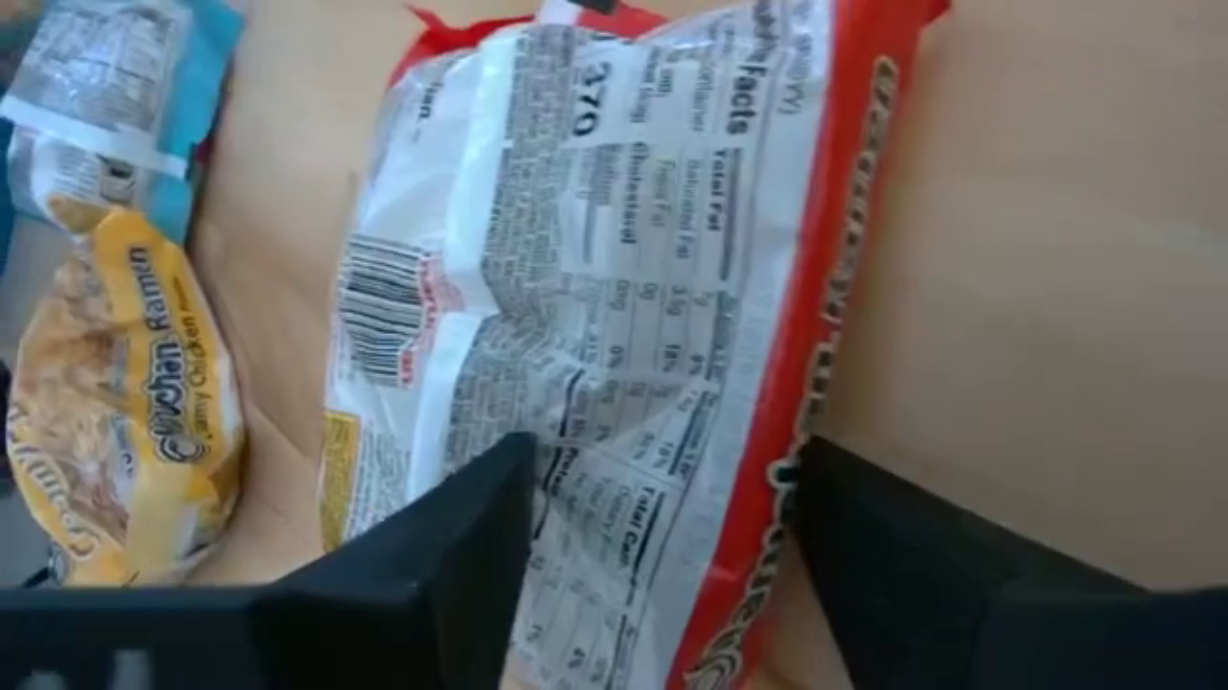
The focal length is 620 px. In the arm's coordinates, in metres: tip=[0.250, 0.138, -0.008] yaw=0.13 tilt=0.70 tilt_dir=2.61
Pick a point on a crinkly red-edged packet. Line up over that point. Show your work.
Crinkly red-edged packet: at (614, 328)
Where the gripper would land: (670, 453)
Offset right in the image ≈ 0.002 m
Offset up in the image ≈ 0.020 m
Image right, in the arm's axes = (cos(yaw), sin(yaw)) = (cos(0.13), sin(0.13)) = (0.992, 0.130)
Image up, in the arm's axes = (-sin(yaw), cos(yaw)) = (-0.130, 0.992)
Move = offset right · image right + offset up · image up = 0.002 · (0.992, 0.130) + 0.020 · (-0.130, 0.992) = (-0.001, 0.020) m
New position = tip + move = (0.250, 0.138) + (-0.001, 0.020) = (0.249, 0.158) m
Length of the move = √((-0.001)² + 0.020²) = 0.02002 m
Lined up before moving (within 0.02 m)? 0.02002 ≥ 0.02, so no
